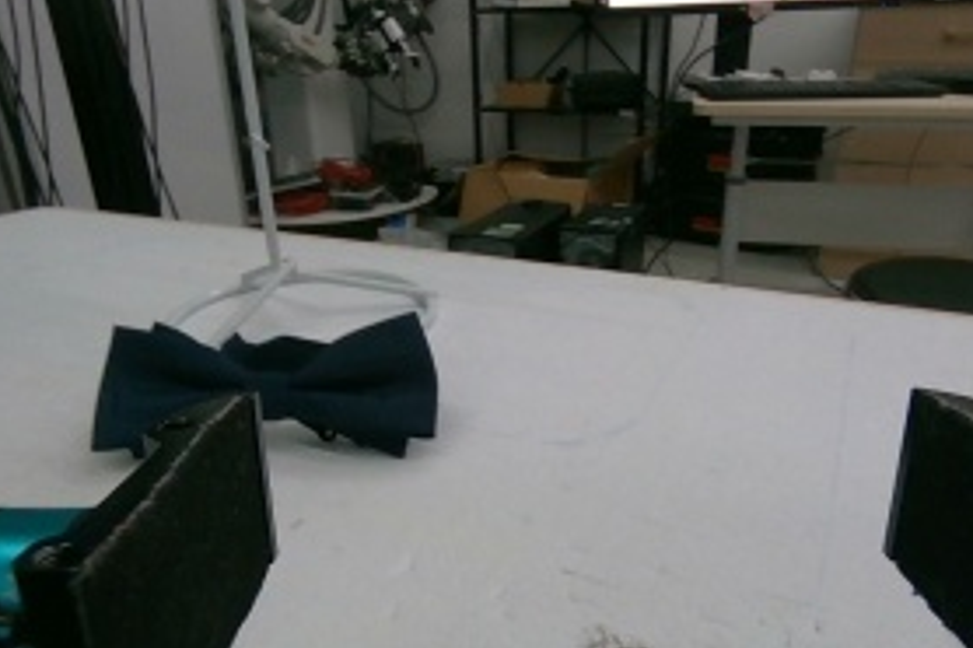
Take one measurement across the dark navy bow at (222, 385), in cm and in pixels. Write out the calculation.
Actual size ≈ 11.8 cm
Endpoints: (103, 385), (435, 385)
Size in the image = 435 - 103 = 332 px
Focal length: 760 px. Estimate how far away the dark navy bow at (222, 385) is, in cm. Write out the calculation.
Depth = focal length × actual size / size in the image = 760 × 11.8 / 332 = 27.0 cm
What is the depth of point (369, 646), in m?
0.188
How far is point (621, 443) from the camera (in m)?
0.276
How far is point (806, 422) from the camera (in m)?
0.286
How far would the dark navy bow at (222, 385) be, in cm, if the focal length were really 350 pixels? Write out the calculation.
Depth = focal length × actual size / size in the image = 350 × 11.8 / 332 = 12.4 cm
